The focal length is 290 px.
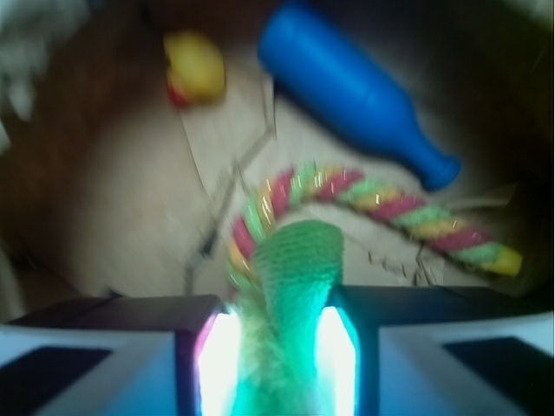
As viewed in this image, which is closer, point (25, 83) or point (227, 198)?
point (25, 83)

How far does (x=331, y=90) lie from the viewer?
12.7 centimetres

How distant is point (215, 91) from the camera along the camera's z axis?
148 millimetres

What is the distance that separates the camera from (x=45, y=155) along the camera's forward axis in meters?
0.15

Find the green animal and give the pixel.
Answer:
(291, 304)

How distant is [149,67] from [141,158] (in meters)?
0.05

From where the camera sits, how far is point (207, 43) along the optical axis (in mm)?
143

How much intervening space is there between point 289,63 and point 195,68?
0.05 metres

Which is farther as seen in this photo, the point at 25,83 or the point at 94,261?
the point at 94,261

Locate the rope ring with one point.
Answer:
(381, 208)

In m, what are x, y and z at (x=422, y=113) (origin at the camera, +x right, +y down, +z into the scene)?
(0.081, -0.050, 0.141)

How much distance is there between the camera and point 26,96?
0.322ft

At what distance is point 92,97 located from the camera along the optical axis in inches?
6.05

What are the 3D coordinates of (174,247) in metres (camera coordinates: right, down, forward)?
(-0.047, 0.018, 0.149)

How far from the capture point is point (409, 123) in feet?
0.42

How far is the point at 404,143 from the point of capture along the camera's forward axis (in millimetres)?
133

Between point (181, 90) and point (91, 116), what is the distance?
0.185ft

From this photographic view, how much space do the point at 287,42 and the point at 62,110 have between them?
12.8cm
